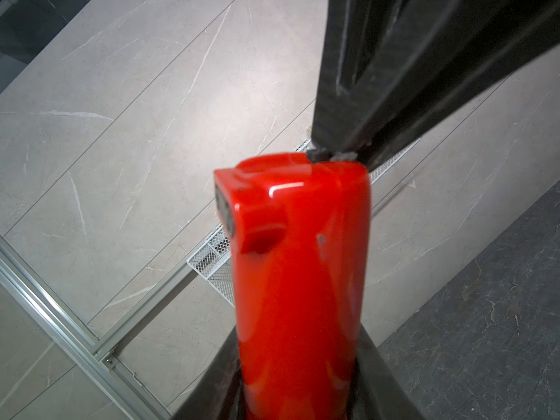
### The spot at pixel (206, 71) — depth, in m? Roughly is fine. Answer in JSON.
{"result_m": 0.50}

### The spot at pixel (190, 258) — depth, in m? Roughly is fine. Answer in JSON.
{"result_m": 0.42}

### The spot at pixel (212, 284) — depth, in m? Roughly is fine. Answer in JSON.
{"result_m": 0.42}

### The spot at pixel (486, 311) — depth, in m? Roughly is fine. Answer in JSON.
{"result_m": 0.39}

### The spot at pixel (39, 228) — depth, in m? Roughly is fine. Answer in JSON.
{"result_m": 0.57}

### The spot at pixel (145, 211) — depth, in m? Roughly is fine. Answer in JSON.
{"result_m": 0.55}

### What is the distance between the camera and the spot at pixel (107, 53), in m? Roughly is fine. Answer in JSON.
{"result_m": 0.52}

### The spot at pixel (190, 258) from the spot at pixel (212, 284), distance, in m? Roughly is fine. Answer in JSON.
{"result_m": 0.06}

